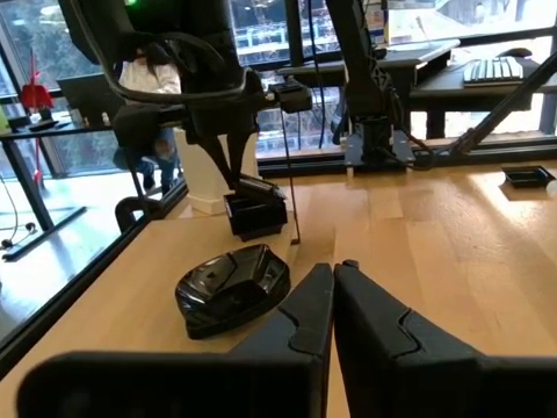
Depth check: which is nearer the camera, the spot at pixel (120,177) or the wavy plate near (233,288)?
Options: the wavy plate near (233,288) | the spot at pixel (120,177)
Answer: the wavy plate near (233,288)
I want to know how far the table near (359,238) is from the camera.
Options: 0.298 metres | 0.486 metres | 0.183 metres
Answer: 0.486 metres
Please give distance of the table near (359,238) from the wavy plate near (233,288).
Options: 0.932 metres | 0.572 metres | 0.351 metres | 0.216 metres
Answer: 0.216 metres
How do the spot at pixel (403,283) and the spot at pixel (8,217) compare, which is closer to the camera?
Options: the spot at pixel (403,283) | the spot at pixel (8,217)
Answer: the spot at pixel (403,283)
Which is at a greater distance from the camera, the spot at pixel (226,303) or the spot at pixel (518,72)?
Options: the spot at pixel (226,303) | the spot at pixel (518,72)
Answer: the spot at pixel (518,72)
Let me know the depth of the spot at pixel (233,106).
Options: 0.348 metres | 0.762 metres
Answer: 0.348 metres
